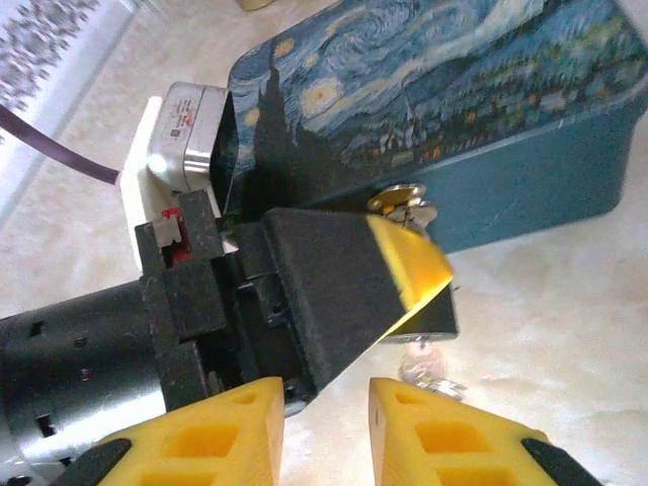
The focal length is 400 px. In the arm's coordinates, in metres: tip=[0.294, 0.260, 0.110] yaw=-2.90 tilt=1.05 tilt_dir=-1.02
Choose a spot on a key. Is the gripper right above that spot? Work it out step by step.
Key: pixel (430, 374)
Where the gripper would land: (434, 432)
Offset right in the image ≈ 0.002 m
Offset up in the image ≈ 0.024 m
Image right, in the arm's axes = (cos(yaw), sin(yaw)) = (cos(-2.90), sin(-2.90)) = (-0.971, -0.239)
Image up, in the arm's axes = (-sin(yaw), cos(yaw)) = (0.239, -0.971)
Move = offset right × image right + offset up × image up = 0.002 × (-0.971, -0.239) + 0.024 × (0.239, -0.971) = (0.004, -0.024) m
Target = tip + move = (0.294, 0.260) + (0.004, -0.024) = (0.298, 0.236) m
Length of the move = √(0.004² + (-0.024)²) = 0.024 m
Lined up (within 0.02 m)? 0.024 ≥ 0.02, so no
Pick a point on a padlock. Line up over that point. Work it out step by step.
Padlock: pixel (407, 200)
Where the gripper would land: (434, 432)
Offset right in the image ≈ 0.016 m (as if seen from straight overhead; perspective puts the point's pixel left of the landing spot)
Offset up in the image ≈ 0.075 m
Image right, in the arm's axes = (cos(yaw), sin(yaw)) = (cos(-2.90), sin(-2.90)) = (-0.971, -0.239)
Image up, in the arm's axes = (-sin(yaw), cos(yaw)) = (0.239, -0.971)
Move = offset right × image right + offset up × image up = 0.016 × (-0.971, -0.239) + 0.075 × (0.239, -0.971) = (0.002, -0.077) m
Target = tip + move = (0.294, 0.260) + (0.002, -0.077) = (0.296, 0.183) m
Length of the move = √(0.002² + (-0.077)²) = 0.077 m
Lined up to begin with (within 0.02 m)? 0.077 ≥ 0.02, so no
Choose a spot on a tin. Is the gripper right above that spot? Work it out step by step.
Tin: pixel (476, 91)
Where the gripper would land: (434, 432)
Offset right in the image ≈ 0.050 m
Offset up in the image ≈ 0.103 m
Image right, in the arm's axes = (cos(yaw), sin(yaw)) = (cos(-2.90), sin(-2.90)) = (-0.971, -0.239)
Image up, in the arm's axes = (-sin(yaw), cos(yaw)) = (0.239, -0.971)
Move = offset right × image right + offset up × image up = 0.050 × (-0.971, -0.239) + 0.103 × (0.239, -0.971) = (-0.024, -0.112) m
Target = tip + move = (0.294, 0.260) + (-0.024, -0.112) = (0.270, 0.148) m
Length of the move = √((-0.024)² + (-0.112)²) = 0.115 m
Lined up (within 0.02 m)? 0.115 ≥ 0.02, so no
